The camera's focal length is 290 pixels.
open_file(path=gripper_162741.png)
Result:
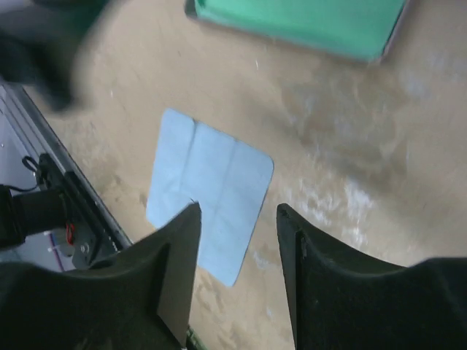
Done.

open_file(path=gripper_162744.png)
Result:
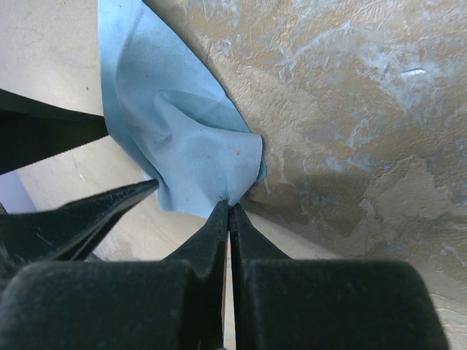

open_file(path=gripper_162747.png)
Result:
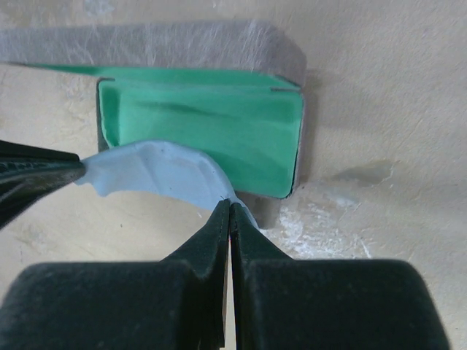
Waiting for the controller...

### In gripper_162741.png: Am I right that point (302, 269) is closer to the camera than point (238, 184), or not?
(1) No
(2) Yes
2

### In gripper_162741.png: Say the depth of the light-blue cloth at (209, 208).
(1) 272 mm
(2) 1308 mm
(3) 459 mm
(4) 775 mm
1

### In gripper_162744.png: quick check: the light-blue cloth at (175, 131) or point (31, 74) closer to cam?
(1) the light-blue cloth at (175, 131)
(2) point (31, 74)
1

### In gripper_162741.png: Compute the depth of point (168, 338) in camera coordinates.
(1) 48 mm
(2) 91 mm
2

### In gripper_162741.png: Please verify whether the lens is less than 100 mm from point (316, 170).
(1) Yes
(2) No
2

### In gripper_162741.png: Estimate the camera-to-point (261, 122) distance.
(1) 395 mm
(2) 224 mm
2

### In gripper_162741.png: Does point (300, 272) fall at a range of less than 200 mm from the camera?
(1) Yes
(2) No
1

